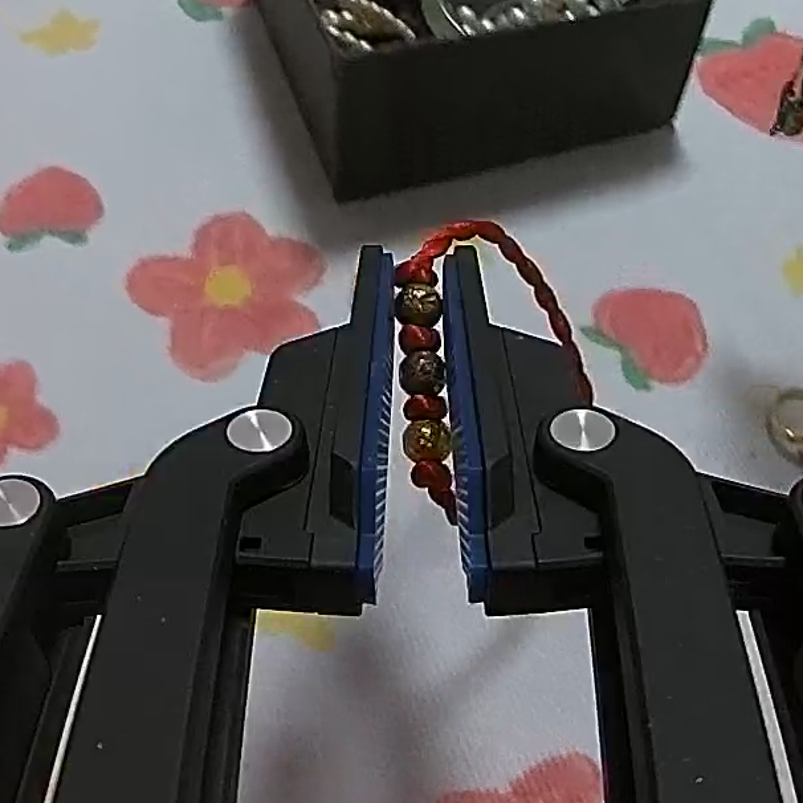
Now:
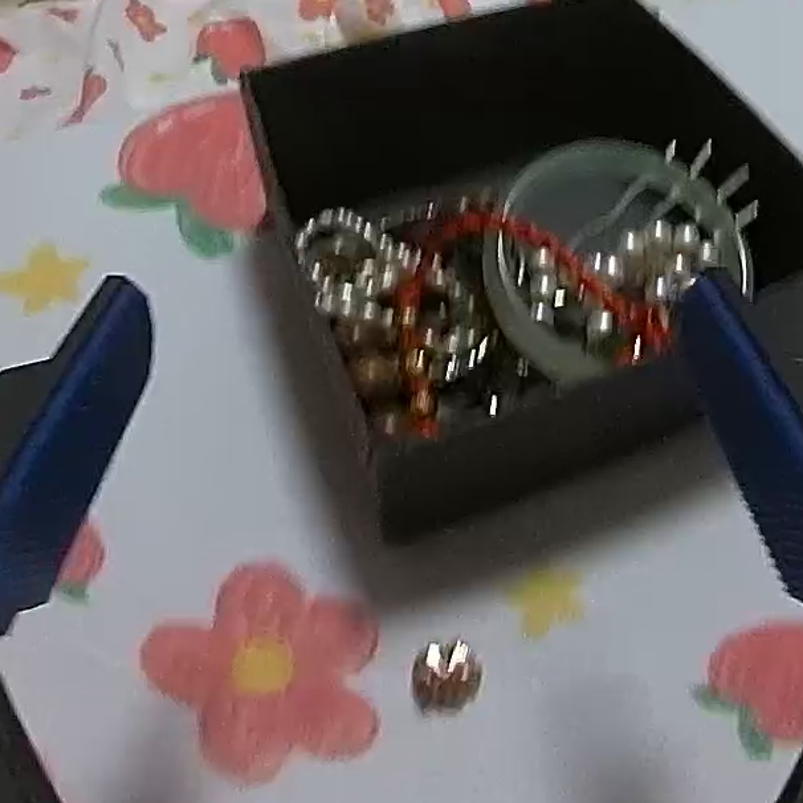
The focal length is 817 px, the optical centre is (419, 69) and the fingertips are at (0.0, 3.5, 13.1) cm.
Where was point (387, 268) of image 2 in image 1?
[348, 11]
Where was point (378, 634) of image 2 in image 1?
[324, 265]
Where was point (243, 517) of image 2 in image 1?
[218, 187]
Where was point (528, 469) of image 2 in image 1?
[451, 123]
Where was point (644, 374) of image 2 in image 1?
[539, 35]
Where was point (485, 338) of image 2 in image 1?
[423, 38]
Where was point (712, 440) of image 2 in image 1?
[586, 159]
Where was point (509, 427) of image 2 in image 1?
[441, 53]
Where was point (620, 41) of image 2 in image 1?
out of view
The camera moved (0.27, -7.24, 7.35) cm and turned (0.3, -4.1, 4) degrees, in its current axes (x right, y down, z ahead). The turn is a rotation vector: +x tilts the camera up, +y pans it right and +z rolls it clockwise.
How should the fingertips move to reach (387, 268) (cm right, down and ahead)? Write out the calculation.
Same point in image 1: (348, 11)
Lens distortion: small
Without the rotation = (348, 11) rotated by (-0.3, 4.1, -4) degrees = (403, 19)
Parallax in y = 19 − 268 = -249 px
Pixels from centre = 19 − 69 = -50 px
Depth = (focal length × move down − pixels from centre × move ahead) ÷ parallax = (817 × (-7.24) − (-50) × 7.35) ÷ (-249) = (-5915.08 − (-367.5)) ÷ (-249) = -5547.58 ÷ (-249) = 22.3 cm
Right of the camera = (x − centre x) × depth ÷ focal length = (387 − 419) × 22.3 ÷ 817 = -0.9 cm
Down from the camera = (y − centre y) × depth ÷ focal length = (268 − 69) × 22.3 ÷ 817 = 5.4 cm
Offset = (right, down, depth) − fingertips = (-0.9, 5.4, 22.3) − (0.0, 3.5, 13.1) = (-0.9, 1.9, 9.2) cm
Would closing now pinch that exact spot? no
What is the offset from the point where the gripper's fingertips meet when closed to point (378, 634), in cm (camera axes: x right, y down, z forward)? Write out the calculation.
Same point in image 1: (324, 265)
Lens distortion: too large to triangulate
Depth by eye ≈ 15.7 cm
Right of the camera ≈ -1.0 cm
Down from the camera ≈ 13.1 cm
Offset = (right, down, depth) − fingertips = (-1.0, 13.1, 15.7) − (0.0, 3.5, 13.1) = (-1.0, 9.6, 2.6) cm
Would closing now pinch that exact spot? no
